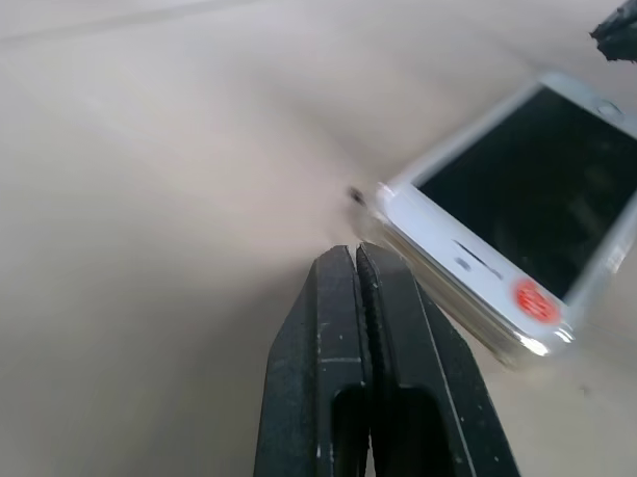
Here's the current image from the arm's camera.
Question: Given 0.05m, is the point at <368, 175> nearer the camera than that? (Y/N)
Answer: N

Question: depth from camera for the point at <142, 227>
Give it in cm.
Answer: About 10.2cm from the camera.

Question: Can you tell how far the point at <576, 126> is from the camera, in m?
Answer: The point at <576, 126> sits about 0.151m away.

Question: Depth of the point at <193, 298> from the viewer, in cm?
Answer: I'd say 9.2cm.

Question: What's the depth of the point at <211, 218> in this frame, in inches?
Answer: About 4.2in.

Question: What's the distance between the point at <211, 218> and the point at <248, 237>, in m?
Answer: 0.011m or so.

